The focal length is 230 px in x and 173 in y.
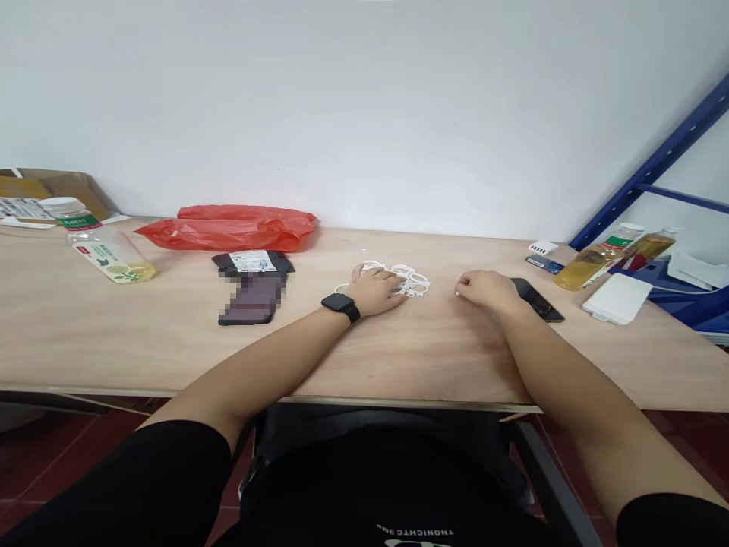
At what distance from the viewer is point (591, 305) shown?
1.504ft

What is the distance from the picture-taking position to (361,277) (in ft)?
1.46

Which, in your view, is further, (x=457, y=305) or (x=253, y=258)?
(x=253, y=258)

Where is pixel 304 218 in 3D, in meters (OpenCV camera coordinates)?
(-0.171, -0.211, 0.683)

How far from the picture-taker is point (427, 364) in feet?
1.16

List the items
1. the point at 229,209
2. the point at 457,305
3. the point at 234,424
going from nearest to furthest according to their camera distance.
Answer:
the point at 234,424 → the point at 457,305 → the point at 229,209

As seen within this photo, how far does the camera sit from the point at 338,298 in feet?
1.26

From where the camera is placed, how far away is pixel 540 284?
1.752ft

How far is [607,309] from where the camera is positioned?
444mm

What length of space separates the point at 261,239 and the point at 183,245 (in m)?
0.19

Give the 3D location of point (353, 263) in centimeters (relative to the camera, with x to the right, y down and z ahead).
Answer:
(-2.7, -3.4, 58.7)

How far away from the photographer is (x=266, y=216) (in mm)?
673

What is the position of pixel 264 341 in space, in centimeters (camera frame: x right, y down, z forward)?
(-12.6, 11.3, 30.8)

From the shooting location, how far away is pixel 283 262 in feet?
1.86

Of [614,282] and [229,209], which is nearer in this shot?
[614,282]

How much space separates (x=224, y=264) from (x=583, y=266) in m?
0.80

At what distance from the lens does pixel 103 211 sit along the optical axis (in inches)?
29.36

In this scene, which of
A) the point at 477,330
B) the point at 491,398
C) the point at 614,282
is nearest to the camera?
the point at 491,398

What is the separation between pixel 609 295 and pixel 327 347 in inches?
24.08

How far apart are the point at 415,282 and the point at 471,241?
34.2 centimetres

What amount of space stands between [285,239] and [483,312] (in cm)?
50.9

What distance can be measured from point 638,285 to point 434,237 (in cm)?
51.3
